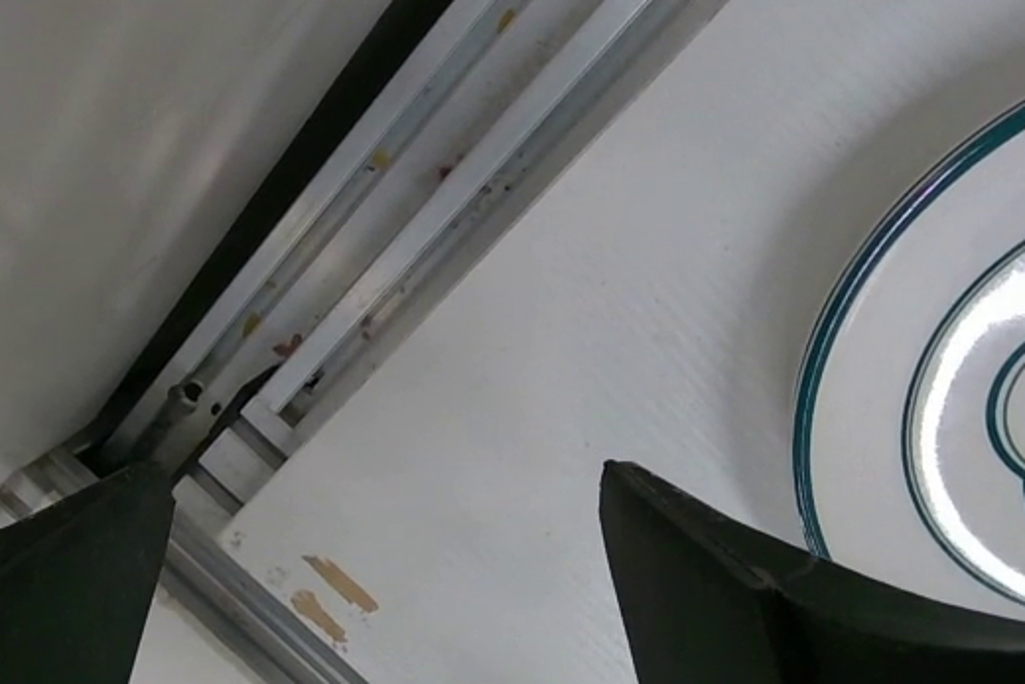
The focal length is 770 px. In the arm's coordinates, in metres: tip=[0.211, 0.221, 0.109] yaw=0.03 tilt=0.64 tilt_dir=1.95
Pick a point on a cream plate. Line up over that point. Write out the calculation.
Cream plate: at (913, 412)
Spot straight below the gripper: (469, 357)
Error right in the picture ≈ 0.121 m
Error up in the picture ≈ -0.005 m
Picture right, in the arm's axes = (cos(yaw), sin(yaw)) = (cos(0.03), sin(0.03)) = (1.000, 0.030)
Picture up, in the arm's axes = (-sin(yaw), cos(yaw)) = (-0.030, 1.000)
Move = error right · picture right + error up · picture up = 0.121 · (1.000, 0.030) + (-0.005) · (-0.030, 1.000) = (0.121, -0.001) m
Goal = tip + move = (0.211, 0.221) + (0.121, -0.001) = (0.332, 0.220) m
Length of the move = √(0.121² + (-0.001)²) = 0.121 m
Already lined up (within 0.02 m)? 0.121 ≥ 0.02, so no
